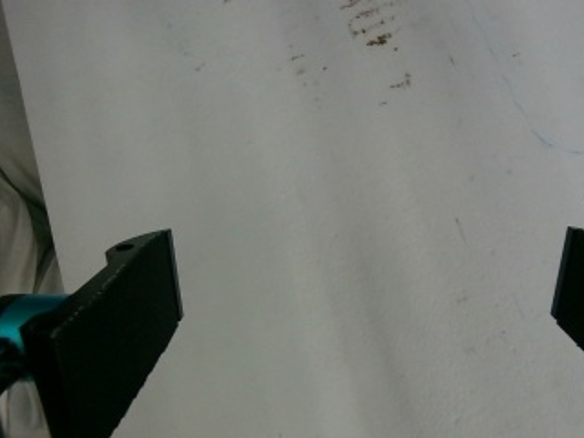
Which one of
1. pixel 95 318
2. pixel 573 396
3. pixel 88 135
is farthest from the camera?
pixel 88 135

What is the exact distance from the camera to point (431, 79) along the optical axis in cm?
24.2

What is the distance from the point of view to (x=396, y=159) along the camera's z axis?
0.775 ft

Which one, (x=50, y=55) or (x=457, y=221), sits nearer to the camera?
(x=457, y=221)

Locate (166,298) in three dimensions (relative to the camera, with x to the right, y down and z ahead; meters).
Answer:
(-0.030, 0.019, 0.097)

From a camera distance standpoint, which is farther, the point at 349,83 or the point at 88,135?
the point at 88,135

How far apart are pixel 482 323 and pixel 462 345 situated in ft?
0.054

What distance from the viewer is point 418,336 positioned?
0.217 meters

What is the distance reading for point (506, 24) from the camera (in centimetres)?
24.1

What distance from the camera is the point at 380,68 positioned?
0.248 metres

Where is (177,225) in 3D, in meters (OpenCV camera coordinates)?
(-0.070, 0.004, 0.251)

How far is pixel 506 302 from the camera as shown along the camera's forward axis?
0.213m

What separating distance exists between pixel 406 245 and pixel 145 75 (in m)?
0.204

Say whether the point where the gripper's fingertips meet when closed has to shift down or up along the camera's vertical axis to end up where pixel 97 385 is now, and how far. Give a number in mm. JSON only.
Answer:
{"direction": "down", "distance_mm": 22}

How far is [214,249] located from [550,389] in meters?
0.203

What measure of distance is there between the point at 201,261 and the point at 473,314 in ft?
0.527

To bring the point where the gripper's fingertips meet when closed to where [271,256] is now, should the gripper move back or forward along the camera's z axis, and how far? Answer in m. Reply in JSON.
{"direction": "forward", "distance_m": 0.127}

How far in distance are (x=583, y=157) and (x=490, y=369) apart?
0.135 metres

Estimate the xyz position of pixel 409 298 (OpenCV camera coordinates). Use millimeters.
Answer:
(67, 45, 221)

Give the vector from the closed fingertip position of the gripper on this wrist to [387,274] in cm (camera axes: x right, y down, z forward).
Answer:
(3.8, 2.6, 11.4)

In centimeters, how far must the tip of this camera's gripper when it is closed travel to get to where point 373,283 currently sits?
12.2

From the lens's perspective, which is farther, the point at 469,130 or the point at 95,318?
the point at 469,130

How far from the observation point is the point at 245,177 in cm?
24.9

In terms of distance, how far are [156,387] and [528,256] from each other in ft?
0.743

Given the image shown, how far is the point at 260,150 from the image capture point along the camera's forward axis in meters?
0.251

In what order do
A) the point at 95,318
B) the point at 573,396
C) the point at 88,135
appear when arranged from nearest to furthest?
the point at 95,318 → the point at 573,396 → the point at 88,135

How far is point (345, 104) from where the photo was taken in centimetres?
24.7
